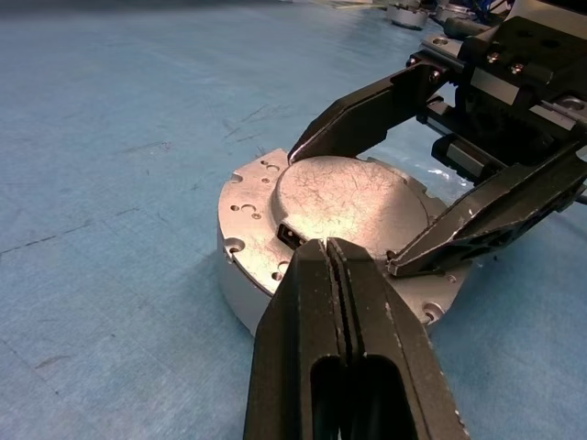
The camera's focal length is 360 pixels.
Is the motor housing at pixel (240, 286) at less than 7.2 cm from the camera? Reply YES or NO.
NO
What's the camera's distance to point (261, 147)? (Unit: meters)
0.243 m
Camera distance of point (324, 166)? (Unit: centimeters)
14.1 cm
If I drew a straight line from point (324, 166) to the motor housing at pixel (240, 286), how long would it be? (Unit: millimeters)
58 mm
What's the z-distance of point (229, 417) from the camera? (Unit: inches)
4.2 in
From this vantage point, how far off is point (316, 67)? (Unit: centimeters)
43.1 cm
